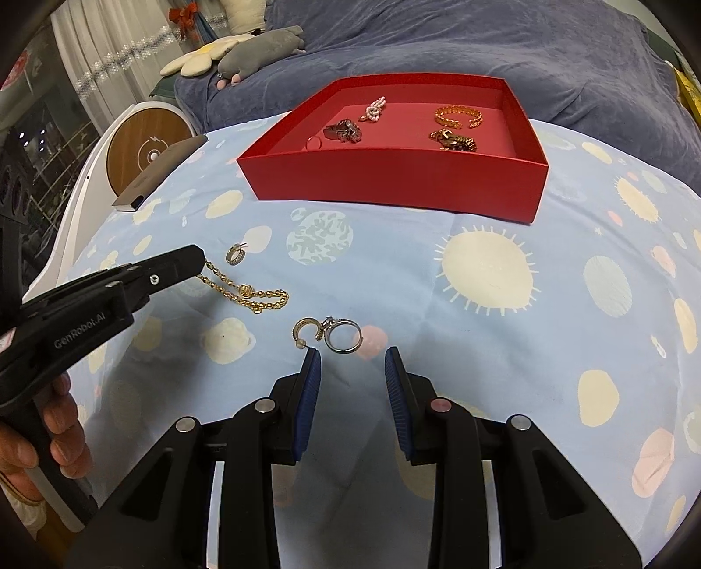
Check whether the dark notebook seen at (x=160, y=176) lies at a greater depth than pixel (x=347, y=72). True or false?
false
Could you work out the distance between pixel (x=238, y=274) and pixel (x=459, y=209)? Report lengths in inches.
6.6 in
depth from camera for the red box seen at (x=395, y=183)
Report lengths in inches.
Maybe 6.9 in.
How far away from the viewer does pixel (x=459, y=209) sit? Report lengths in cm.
Somewhere near 17.4 cm.
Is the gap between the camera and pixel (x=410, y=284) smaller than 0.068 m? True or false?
false
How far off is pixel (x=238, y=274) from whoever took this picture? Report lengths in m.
Estimated at 0.190 m.
